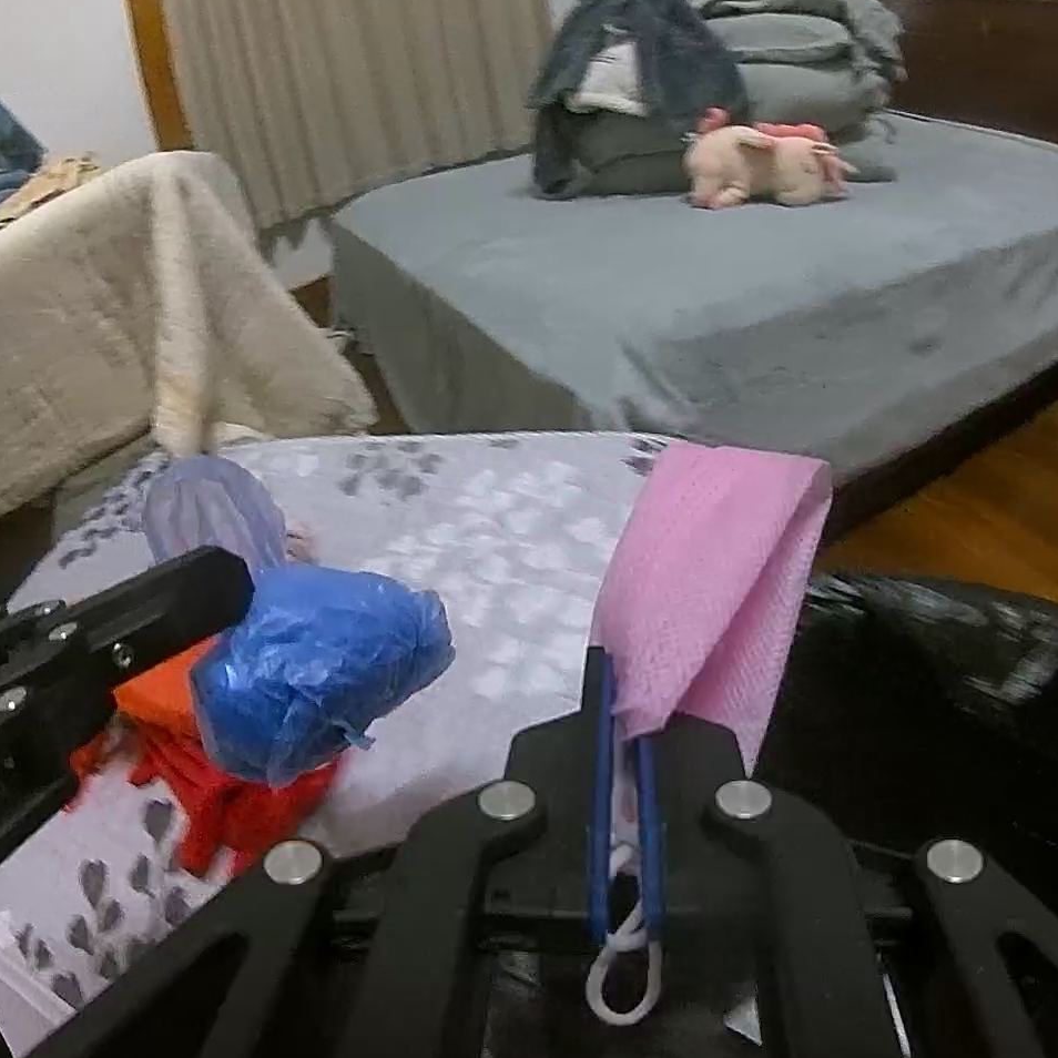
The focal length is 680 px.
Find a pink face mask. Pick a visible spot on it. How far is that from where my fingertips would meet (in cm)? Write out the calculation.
Where the fingertips would meet: at (625, 690), depth ~ 12.9 cm
Pink face mask: at (705, 598), depth ~ 11.1 cm
Forward = object depth - fingertip depth = 11.1 - 12.9 = -1.8 cm
Right of the fingertips ~ 1.3 cm
Down from the fingertips ~ -2.1 cm
Total distance = sqrt(forward**2 + right**2 + down**2) = sqrt((-1.8)**2 + 1.3**2 + (-2.1)**2) = 3.1 cm
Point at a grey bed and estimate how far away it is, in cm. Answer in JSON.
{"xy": [728, 298], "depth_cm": 78.8}
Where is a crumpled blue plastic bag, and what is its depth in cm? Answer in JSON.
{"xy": [323, 670], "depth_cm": 13.7}
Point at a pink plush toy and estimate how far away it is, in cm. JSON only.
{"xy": [761, 165], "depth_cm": 110.5}
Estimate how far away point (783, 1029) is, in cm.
4.5
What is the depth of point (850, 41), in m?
1.07
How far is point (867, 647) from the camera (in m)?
0.29
